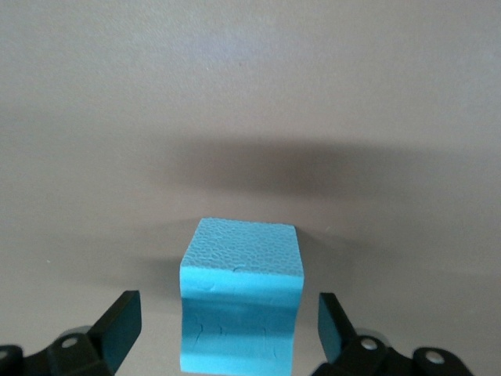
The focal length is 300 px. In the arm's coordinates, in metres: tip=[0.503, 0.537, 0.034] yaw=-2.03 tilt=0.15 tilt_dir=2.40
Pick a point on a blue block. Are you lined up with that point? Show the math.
Blue block: at (242, 306)
Where the gripper would land: (232, 299)
Gap right in the picture: about 0.007 m
Gap up in the picture: about 0.008 m (measured parallel to the ground, though from here the point appears below the landing spot)
Picture right, in the arm's axes = (cos(yaw), sin(yaw)) = (cos(-2.03), sin(-2.03)) = (-0.443, -0.896)
Picture up, in the arm's axes = (-sin(yaw), cos(yaw)) = (0.896, -0.443)
Move = gap right * picture right + gap up * picture up = 0.007 * (-0.443, -0.896) + 0.008 * (0.896, -0.443) = (0.004, -0.010) m
Target = tip + move = (0.503, 0.537) + (0.004, -0.010) = (0.507, 0.527) m
Length of the move = sqrt(0.004^2 + (-0.010)^2) = 0.011 m
Lined up (within 0.02 m)? 0.011 < 0.02, so yes
